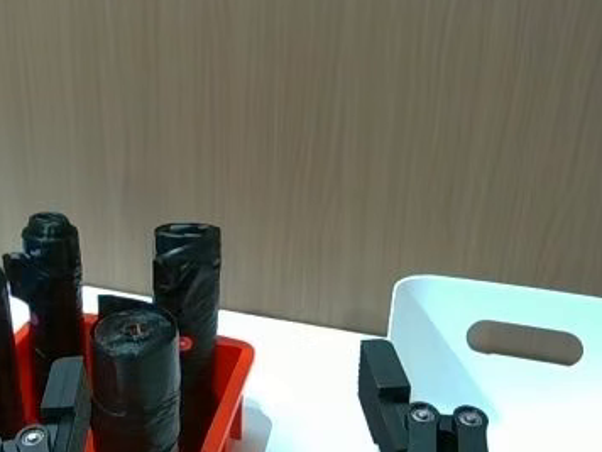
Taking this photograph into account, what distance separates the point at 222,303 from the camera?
66.4 cm

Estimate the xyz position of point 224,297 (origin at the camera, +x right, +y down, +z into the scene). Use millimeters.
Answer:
(-77, 69, 660)

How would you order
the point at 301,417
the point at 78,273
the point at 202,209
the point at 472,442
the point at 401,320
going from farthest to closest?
the point at 202,209 → the point at 301,417 → the point at 401,320 → the point at 78,273 → the point at 472,442

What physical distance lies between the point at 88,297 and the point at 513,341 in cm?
40.0

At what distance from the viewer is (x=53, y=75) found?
0.597 m

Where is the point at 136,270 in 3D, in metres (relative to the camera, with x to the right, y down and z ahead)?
(-0.167, 0.045, 0.666)

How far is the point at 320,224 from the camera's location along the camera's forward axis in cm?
60.7

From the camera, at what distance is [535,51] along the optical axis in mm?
509

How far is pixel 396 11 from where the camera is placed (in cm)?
51.8

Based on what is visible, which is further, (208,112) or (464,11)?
(208,112)

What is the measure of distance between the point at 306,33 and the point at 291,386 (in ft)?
0.957

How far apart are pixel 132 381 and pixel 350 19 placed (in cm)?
34.1

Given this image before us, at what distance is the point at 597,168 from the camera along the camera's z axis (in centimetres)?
53.5

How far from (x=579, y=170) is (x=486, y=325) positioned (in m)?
0.160

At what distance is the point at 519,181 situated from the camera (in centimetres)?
55.3

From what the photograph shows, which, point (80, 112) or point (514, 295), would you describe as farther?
point (80, 112)

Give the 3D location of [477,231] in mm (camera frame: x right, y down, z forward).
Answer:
(144, 3, 579)

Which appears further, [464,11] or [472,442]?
[464,11]

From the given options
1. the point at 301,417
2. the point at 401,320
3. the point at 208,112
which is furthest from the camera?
the point at 208,112

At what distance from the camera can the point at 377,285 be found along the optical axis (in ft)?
2.037

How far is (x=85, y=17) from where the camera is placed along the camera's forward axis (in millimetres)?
570

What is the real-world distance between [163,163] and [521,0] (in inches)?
12.96

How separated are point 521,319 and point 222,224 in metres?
0.269
